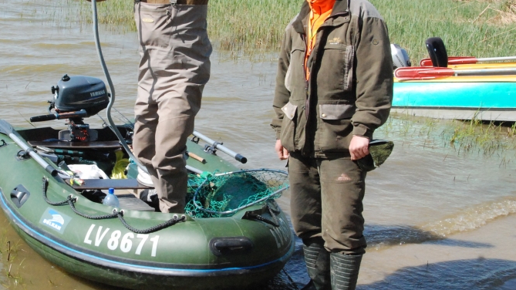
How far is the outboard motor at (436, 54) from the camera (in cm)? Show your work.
Edge pixels: (433, 36), (443, 67)
Real size ~ 37.4 cm
Apparent size = sqrt((443 - 433)**2 + (67 - 36)**2) = 33 px
Focal length ~ 720 px
Distance from the camera = focal length * real size / apparent size = 720 * 37.4 / 33 = 816.0 cm
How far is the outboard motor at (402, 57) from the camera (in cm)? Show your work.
Edge pixels: (394, 43), (397, 68)
Real size ~ 31.0 cm
Apparent size = sqrt((397 - 394)**2 + (68 - 43)**2) = 25 px
Distance from the camera = focal length * real size / apparent size = 720 * 31.0 / 25 = 892.8 cm
